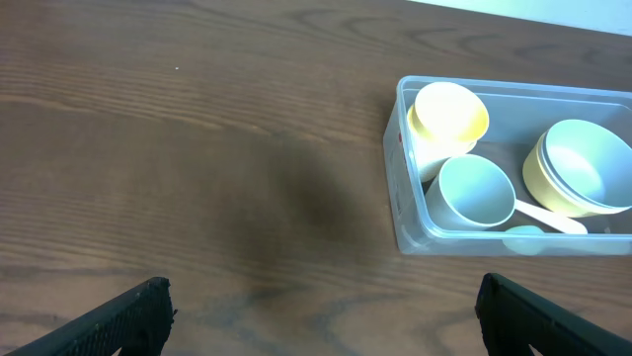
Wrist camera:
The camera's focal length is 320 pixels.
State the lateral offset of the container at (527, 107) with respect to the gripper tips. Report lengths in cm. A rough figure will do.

25 centimeters right, roughly.

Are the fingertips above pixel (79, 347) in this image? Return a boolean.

True.

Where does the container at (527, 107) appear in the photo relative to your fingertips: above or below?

The container at (527, 107) appears above the fingertips in the photo.

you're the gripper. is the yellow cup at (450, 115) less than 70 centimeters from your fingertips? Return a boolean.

true

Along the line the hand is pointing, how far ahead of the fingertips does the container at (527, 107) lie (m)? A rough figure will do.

About 0.33 meters along the axis.

